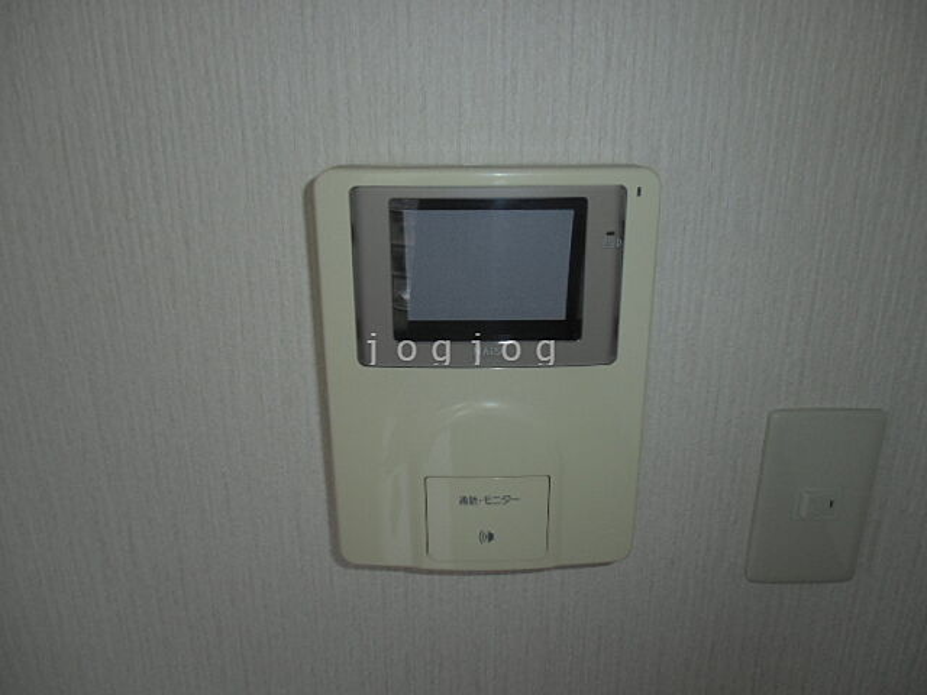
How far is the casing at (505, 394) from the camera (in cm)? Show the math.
Opposite edges: (482, 166), (482, 572)
Actual size ≈ 22.5 cm
Size in pixels = 572 - 166 = 406 px
Focal length ≈ 640 px
Distance from the camera = focal length × actual size / size in pixels = 640 × 22.5 / 406 = 35.5 cm
